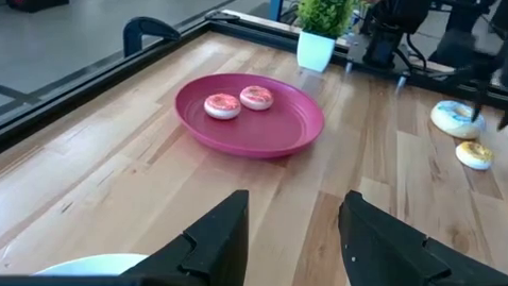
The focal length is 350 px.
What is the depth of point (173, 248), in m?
0.068
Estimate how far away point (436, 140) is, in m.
0.522
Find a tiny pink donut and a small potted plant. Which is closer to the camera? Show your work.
Tiny pink donut: pixel (256, 95), depth ≈ 50.2 cm
Small potted plant: pixel (326, 6), depth ≈ 60.8 cm
Comparison: 50.2 < 60.8
Closer to the camera: tiny pink donut
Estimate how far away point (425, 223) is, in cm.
36.9
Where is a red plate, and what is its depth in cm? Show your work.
Position in the image: (268, 134)
Edges: (176, 104), (322, 126)
Apparent span = √((322 - 176)² + (126 - 104)²) = 148 px
Physical span ≈ 19.6 cm
Depth = focal length · physical span / apparent span = 350 · 19.6 / 148 = 46.4 cm
